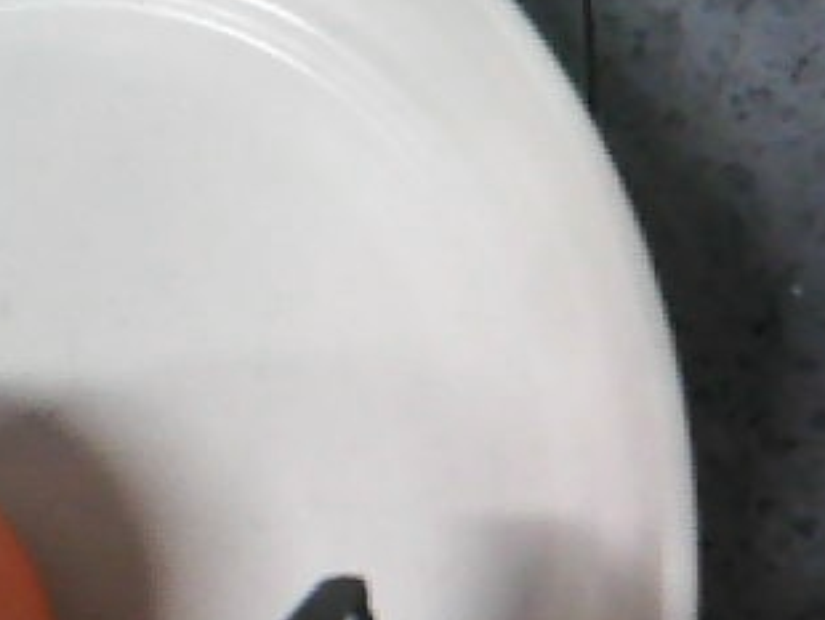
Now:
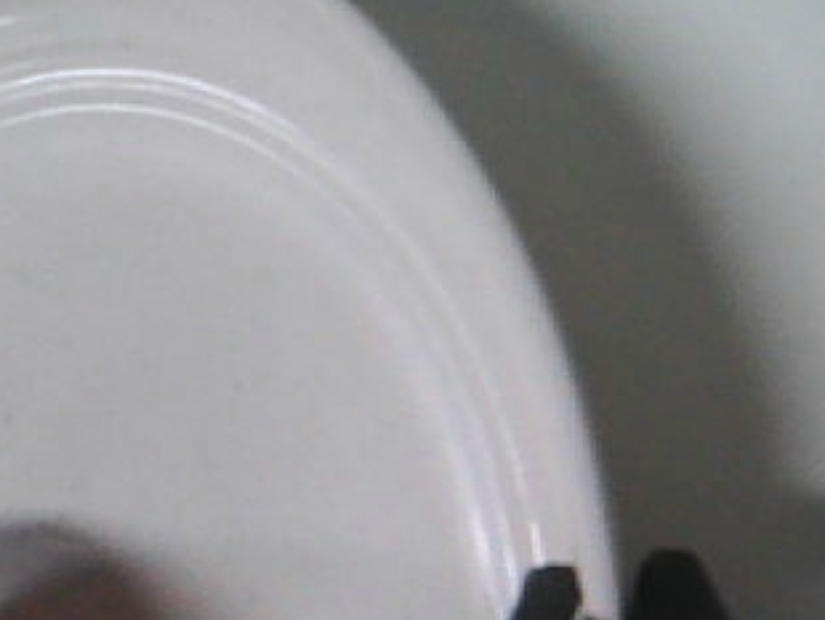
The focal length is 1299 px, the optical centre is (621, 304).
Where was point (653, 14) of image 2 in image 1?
out of view
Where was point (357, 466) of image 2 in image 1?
out of view
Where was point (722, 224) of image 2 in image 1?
out of view
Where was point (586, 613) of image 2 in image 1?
on the gripper
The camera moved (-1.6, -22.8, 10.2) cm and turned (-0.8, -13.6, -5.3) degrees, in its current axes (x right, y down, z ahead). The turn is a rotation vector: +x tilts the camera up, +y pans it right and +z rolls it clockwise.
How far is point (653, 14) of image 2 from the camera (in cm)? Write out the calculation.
Match in image 1: out of view, so can't triangulate
Estimated depth: about 15.2 cm
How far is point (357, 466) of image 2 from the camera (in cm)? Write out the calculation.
Match in image 1: out of view, so can't triangulate
Estimated depth: about 14.2 cm
